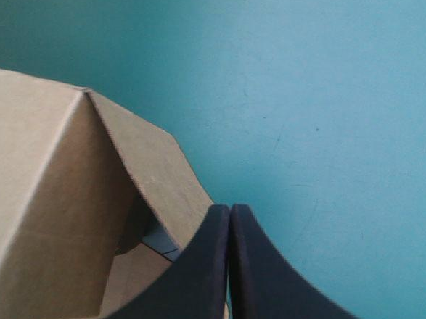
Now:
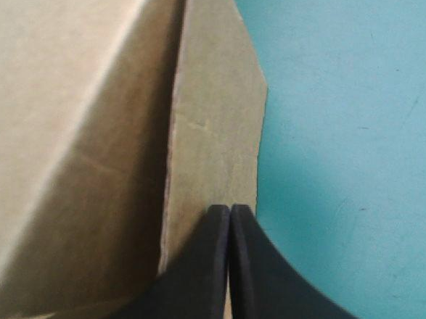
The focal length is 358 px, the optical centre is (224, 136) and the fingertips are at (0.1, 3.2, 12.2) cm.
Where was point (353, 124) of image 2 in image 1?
[236, 159]
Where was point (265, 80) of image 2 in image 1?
[171, 134]
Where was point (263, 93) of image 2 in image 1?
[174, 143]
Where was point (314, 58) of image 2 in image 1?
[205, 113]
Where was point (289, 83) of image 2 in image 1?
[188, 133]
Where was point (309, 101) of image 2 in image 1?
[204, 145]
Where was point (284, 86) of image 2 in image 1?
[185, 135]
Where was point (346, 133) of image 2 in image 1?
[232, 167]
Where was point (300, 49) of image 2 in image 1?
[195, 107]
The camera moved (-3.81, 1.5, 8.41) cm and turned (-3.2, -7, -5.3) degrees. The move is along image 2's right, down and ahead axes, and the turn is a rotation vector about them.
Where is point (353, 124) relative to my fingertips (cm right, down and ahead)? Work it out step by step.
In image 1: (236, 159)
Lens distortion: small
Corrected for the turn = (236, 159) rotated by (3.2, 7, 5.3) degrees = (279, 142)
Disparity in x = 279 - 353 = -74 px
Pixels from centre = 279 - 224 = 55 px
Depth = (focal length * move right - pixels from centre * move ahead) / disparity = (358 * (-3.81) - 55 * 8.41) / (-74) = (-1363.98 - 462.55) / (-74) = -1826.53 / (-74) = 24.7 cm
Right of the camera = (x - centre x) * depth / focal length = (353 - 224) * 24.7 / 358 = 8.9 cm
Down from the camera = (y - centre y) * depth / focal length = (124 - 136) * 24.7 / 358 = -0.8 cm
From the fingertips = (right, down, depth) - fingertips = (8.9, -0.8, 24.7) - (0.1, 3.2, 12.2) = (8.8, -4.0, 12.5) cm
Would the fingertips close on that exact spot? no
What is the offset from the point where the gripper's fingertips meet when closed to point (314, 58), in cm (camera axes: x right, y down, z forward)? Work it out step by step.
In image 1: (205, 113)
Lens distortion: small
Corrected for the turn = (205, 113) rotated by (3.2, 7, 5.3) degrees = (252, 93)
Disparity in x = 252 - 314 = -62 px
Pixels from centre = 252 - 224 = 28 px
Depth = (focal length * move right - pixels from centre * move ahead) / disparity = (358 * (-3.81) - 28 * 8.41) / (-62) = (-1363.98 - 235.48) / (-62) = -1599.46 / (-62) = 25.8 cm
Right of the camera = (x - centre x) * depth / focal length = (314 - 224) * 25.8 / 358 = 6.5 cm
Down from the camera = (y - centre y) * depth / focal length = (58 - 136) * 25.8 / 358 = -5.6 cm
From the fingertips = (right, down, depth) - fingertips = (6.5, -5.6, 25.8) - (0.1, 3.2, 12.2) = (6.4, -8.8, 13.6) cm
Would the fingertips close on that exact spot? no
